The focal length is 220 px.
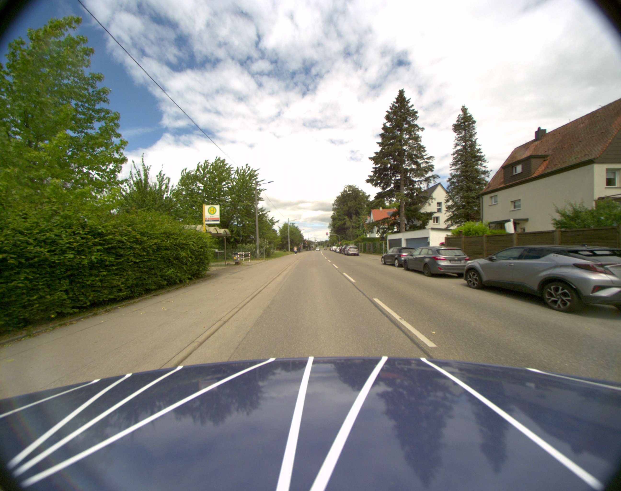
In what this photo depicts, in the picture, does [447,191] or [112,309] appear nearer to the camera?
[112,309]

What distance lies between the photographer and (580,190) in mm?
15001

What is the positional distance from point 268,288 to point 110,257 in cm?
494

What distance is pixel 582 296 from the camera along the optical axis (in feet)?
14.8

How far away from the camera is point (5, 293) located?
142 inches

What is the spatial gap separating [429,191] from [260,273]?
38289 mm

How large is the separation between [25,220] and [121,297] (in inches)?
96.3

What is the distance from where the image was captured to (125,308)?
18.4ft

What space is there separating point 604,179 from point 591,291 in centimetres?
1751

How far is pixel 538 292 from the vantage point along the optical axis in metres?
5.47

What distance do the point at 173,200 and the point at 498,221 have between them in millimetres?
29653

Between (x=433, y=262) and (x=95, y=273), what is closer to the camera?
(x=95, y=273)

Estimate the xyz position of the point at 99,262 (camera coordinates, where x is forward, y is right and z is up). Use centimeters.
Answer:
(510, -497, -34)

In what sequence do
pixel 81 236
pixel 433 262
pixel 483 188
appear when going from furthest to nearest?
pixel 483 188
pixel 433 262
pixel 81 236

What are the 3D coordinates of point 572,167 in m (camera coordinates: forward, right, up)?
(15.21, 18.21, 5.60)

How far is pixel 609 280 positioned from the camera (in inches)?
170

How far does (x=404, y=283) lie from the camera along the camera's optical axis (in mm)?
9477

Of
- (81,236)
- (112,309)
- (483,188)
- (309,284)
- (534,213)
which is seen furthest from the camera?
(483,188)

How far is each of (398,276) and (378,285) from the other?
3.41 meters

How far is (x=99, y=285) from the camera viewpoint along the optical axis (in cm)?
506

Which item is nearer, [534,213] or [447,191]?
[534,213]

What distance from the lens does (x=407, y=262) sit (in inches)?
510

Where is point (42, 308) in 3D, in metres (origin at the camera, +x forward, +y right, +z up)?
(4.03, -4.97, -1.13)
